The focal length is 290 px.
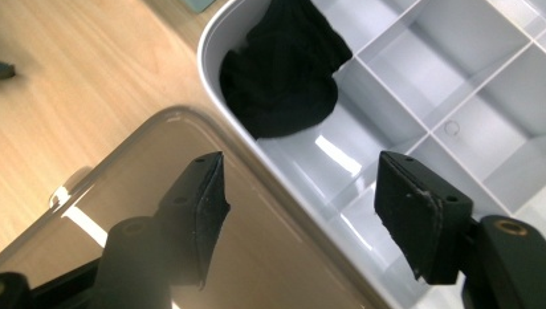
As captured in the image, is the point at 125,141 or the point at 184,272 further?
the point at 125,141

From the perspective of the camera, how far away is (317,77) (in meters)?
0.178

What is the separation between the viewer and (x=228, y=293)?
0.216 m

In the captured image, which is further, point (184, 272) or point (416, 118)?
point (416, 118)

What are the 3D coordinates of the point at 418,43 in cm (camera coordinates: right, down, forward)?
(11.1, -8.6, 21.9)

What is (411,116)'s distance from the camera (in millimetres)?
160

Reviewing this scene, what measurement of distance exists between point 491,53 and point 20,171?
0.365 m

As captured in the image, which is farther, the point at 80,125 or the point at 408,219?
the point at 80,125

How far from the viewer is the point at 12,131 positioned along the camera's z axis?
241 millimetres

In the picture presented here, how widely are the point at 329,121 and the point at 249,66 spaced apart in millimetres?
77

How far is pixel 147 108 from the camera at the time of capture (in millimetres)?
233

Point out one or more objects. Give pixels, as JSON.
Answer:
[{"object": "black sock", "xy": [280, 69]}]

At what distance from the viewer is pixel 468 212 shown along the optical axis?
67mm

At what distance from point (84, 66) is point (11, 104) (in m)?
0.070

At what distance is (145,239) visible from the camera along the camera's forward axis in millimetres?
64

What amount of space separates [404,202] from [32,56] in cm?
30.8

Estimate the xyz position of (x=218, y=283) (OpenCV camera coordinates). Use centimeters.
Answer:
(-4.1, 9.7, 21.7)

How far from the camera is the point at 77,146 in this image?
0.235m
